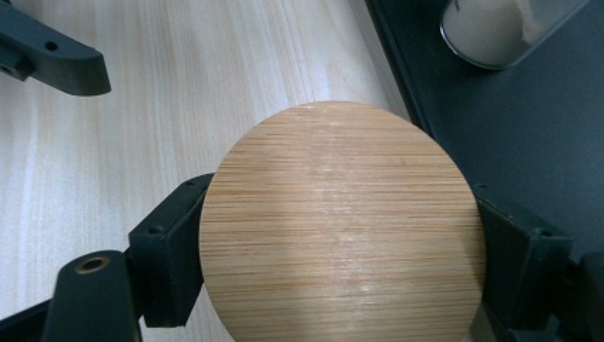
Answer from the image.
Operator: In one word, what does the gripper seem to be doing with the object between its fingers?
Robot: Grasping
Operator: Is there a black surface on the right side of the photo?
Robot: Yes, there is a black surface on the right.
Operator: How far into the scene is pixel (371,96), counting from the camera?
Robot: Roughly 24.0cm.
Operator: What distance separates pixel (198,107) from the camera?
Robot: Roughly 22.6cm.
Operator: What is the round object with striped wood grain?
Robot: A wooden lid
Operator: Estimate the camera's range to the bamboo lid at pixel (342,220).
Robot: Roughly 7.4cm.
